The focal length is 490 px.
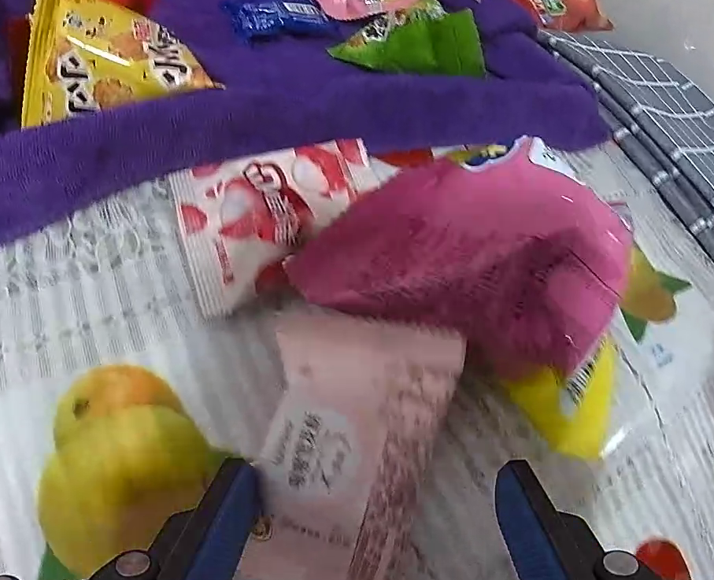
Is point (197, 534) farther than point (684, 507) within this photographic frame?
No

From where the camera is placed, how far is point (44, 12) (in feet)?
0.429

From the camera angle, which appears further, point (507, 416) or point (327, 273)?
point (507, 416)

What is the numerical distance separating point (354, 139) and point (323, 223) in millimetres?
49

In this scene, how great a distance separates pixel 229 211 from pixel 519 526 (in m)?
0.130

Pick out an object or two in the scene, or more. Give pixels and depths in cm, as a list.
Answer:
- magenta bag (479, 264): 12.7 cm
- yellow packet (574, 413): 13.8 cm
- green packet (416, 43): 21.4 cm
- blue candy (275, 20): 23.8 cm
- yellow chip bag (109, 59): 14.3 cm
- purple towel (227, 114): 16.1 cm

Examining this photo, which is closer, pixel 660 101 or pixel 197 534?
pixel 197 534

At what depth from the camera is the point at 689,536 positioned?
0.479ft

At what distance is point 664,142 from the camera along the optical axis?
27.7cm

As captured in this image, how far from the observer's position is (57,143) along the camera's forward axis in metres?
0.133

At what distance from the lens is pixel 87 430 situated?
4.61 inches

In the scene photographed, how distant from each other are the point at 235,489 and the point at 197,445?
3.3 centimetres

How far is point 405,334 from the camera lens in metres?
0.130

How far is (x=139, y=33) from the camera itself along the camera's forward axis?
0.153m

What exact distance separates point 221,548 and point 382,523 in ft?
0.144

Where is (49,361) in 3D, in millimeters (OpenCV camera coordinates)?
(-94, 19, 125)

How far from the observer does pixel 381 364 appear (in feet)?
0.411

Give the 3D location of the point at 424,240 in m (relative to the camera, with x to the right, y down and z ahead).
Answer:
(0.018, -0.013, 0.127)
